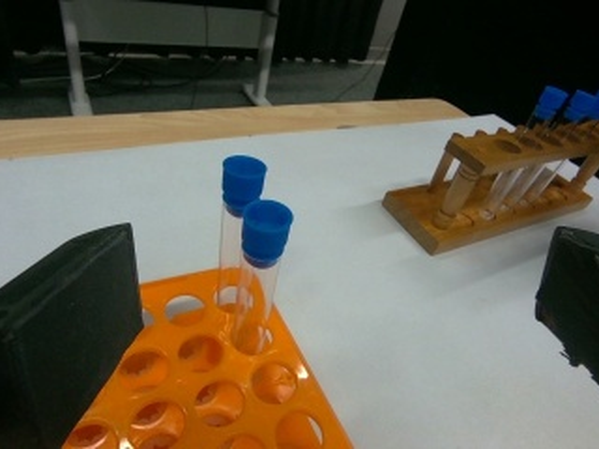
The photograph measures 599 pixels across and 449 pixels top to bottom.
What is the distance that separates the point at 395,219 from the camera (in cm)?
34.7

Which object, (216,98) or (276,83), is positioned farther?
(276,83)

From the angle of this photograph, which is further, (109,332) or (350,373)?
(350,373)

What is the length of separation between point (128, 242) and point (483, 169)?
24.7 cm

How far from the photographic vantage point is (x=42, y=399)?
0.198ft

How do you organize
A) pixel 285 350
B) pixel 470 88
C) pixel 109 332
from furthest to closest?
pixel 470 88 > pixel 285 350 > pixel 109 332

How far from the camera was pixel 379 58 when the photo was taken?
2.83 metres

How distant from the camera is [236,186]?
0.487ft

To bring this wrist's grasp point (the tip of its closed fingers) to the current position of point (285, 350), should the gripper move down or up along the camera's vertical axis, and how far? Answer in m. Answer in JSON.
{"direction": "down", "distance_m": 0.046}

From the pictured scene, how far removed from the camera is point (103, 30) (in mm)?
1474

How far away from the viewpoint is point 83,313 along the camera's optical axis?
7.0 cm

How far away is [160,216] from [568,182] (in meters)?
0.42

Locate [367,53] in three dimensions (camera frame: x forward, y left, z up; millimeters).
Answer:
(2681, -450, 1131)

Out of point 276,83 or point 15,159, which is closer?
point 15,159

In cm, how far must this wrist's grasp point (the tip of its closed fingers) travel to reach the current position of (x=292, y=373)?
7.6

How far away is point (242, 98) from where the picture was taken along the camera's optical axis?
6.348 feet

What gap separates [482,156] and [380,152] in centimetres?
16.7

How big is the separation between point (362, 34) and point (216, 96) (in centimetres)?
119.7

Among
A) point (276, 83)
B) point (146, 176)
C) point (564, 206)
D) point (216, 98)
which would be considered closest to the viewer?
point (146, 176)

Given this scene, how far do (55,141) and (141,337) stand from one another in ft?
0.93

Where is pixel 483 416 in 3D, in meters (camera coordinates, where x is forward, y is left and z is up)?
(0.224, -0.102, -0.107)

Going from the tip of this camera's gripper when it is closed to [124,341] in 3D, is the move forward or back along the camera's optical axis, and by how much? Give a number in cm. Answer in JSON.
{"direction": "back", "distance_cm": 3.0}

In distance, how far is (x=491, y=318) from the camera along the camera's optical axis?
0.28m

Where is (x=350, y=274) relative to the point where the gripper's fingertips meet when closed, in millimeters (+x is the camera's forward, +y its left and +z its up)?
(174, -27, -27)

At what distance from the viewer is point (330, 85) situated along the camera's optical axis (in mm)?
2304

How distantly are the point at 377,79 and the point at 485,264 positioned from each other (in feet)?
7.95

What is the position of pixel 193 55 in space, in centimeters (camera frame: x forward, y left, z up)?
(213.6, 55.7, 89.2)
